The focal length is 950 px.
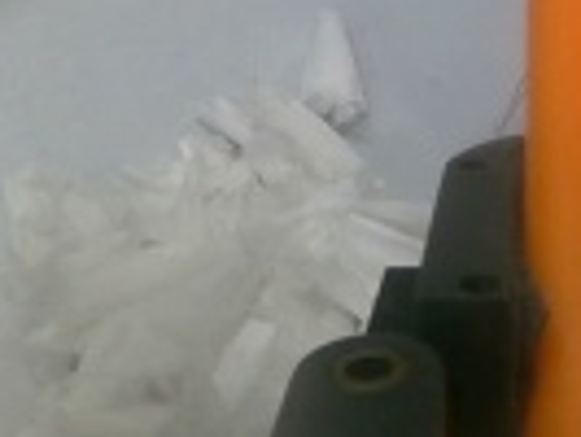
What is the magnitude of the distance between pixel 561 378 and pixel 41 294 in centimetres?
12.8

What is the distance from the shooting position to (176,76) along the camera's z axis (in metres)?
0.215

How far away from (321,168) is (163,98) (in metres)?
0.041

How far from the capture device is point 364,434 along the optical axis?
6.6 centimetres

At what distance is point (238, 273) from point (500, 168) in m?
0.075

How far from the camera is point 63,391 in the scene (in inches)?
6.94

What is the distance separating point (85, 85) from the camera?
21.9 centimetres

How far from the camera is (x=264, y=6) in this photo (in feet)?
0.724

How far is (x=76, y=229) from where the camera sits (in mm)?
196

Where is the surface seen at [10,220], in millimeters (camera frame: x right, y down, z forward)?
(-51, 0, 202)

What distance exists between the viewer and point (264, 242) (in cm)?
17.8

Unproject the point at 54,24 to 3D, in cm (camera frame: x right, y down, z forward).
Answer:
(-5.1, -4.5, 23.3)

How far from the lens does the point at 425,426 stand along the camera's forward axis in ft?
0.214

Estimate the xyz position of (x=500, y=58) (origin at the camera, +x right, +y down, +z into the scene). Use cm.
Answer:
(4.4, -3.4, 19.5)

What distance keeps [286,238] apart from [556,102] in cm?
8.0

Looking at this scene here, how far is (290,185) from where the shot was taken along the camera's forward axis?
18.9 centimetres

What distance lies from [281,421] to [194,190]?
0.416ft
